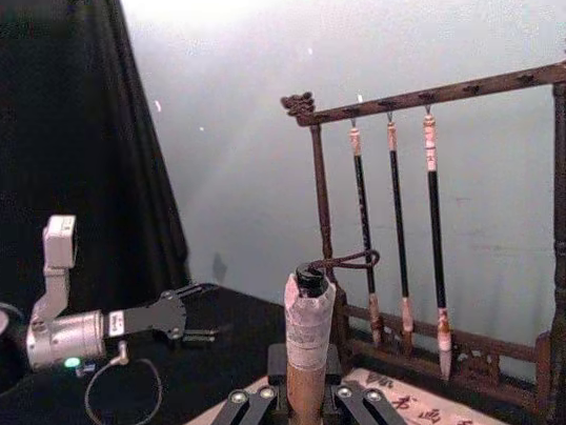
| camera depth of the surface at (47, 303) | 44 cm |
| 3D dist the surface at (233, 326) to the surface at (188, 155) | 43 cm |
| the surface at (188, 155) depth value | 98 cm |
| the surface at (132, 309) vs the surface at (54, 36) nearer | the surface at (132, 309) |
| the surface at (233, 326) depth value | 78 cm |
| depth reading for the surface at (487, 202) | 48 cm |
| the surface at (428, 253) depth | 56 cm |
